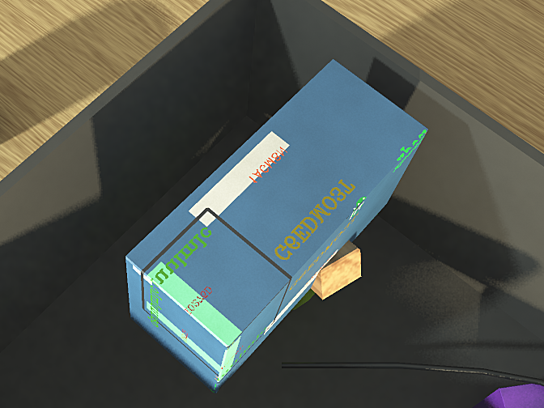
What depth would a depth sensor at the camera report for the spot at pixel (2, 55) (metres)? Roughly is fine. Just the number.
0.66
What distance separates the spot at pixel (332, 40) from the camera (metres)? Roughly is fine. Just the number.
0.50
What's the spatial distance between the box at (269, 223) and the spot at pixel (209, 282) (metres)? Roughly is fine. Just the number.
0.04
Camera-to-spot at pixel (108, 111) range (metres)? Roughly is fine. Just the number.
0.46
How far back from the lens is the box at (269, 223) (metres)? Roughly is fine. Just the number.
0.41
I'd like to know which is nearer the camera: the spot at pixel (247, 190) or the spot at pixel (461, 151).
spot at pixel (247, 190)
